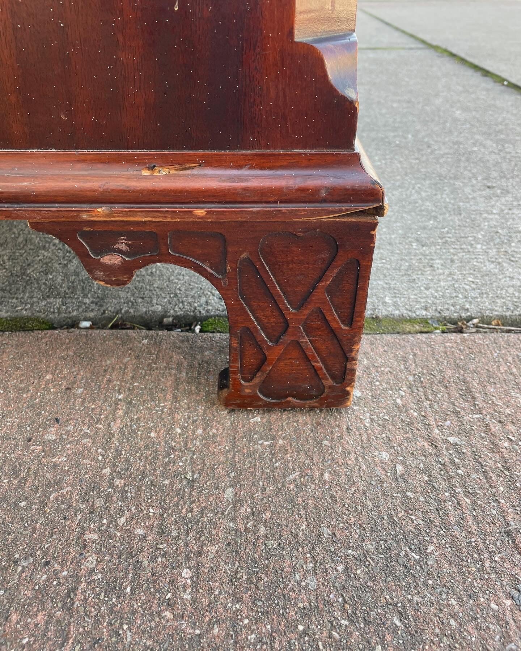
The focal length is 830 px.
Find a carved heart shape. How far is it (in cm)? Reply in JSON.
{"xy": [297, 263], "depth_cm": 54.0}
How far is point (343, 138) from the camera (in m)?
0.508
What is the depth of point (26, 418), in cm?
58.6
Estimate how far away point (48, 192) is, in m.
0.500
